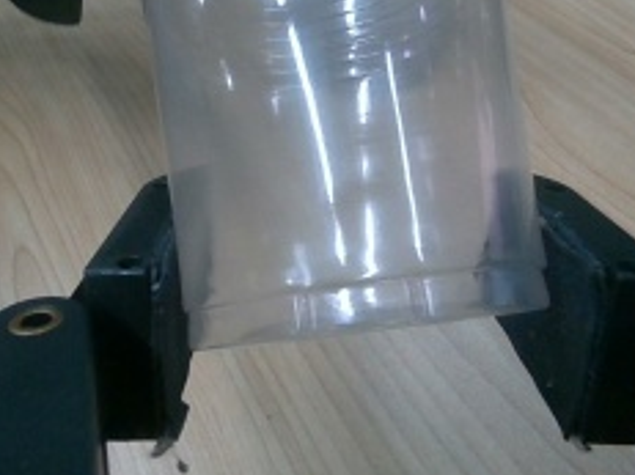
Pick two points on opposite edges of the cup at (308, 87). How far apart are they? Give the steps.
Physical size ≈ 4.8 cm
Endpoints: (160, 109), (508, 59)
Size in the image = √((508 - 160)² + (109 - 59)²) = 352 px
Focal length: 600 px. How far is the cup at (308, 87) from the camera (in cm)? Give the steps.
Distance = focal length × physical size / size in the image = 600 × 4.8 / 352 = 8.2 cm
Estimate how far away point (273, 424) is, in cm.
18.2
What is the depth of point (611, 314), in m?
0.07
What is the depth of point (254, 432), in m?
0.18
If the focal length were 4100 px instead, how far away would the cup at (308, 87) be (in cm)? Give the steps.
Distance = focal length × physical size / size in the image = 4100 × 4.8 / 352 = 55.9 cm
